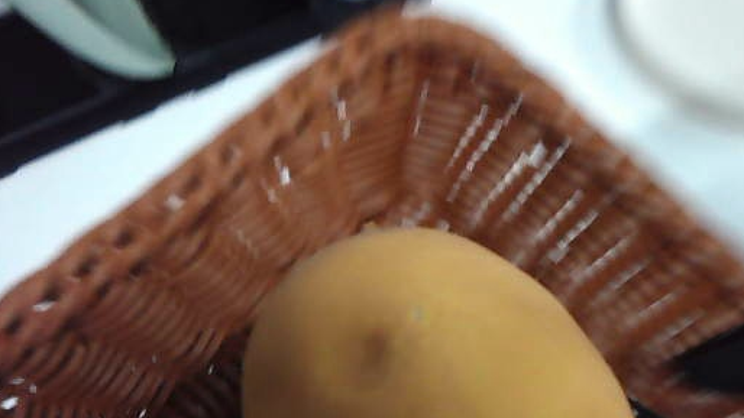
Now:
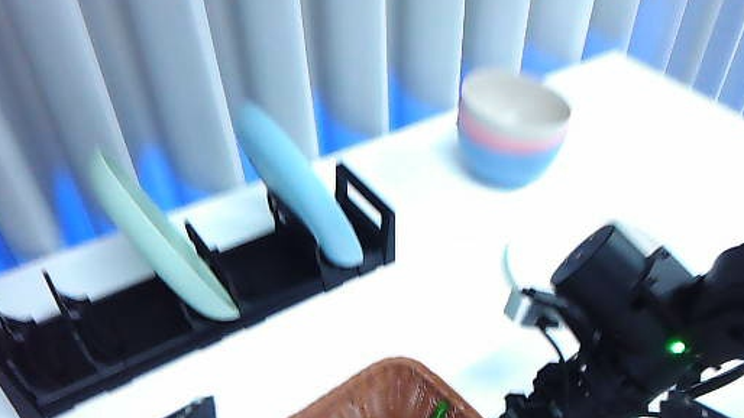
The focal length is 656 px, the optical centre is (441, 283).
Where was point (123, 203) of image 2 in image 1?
out of view
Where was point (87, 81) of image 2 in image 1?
out of view
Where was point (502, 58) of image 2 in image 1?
out of view
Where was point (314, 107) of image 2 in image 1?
out of view
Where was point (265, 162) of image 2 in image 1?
out of view
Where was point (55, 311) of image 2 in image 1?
out of view
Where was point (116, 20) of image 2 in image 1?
out of view
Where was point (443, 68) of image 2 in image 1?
out of view
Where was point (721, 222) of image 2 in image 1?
out of view
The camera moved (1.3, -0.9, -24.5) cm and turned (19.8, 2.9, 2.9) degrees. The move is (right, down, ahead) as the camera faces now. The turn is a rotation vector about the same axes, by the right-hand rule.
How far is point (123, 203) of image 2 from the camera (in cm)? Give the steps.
In image 1: out of view, so can't triangulate
Depth by eye: about 55.1 cm
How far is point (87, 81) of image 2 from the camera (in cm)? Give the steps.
In image 1: out of view, so can't triangulate
Depth by eye: about 69.1 cm
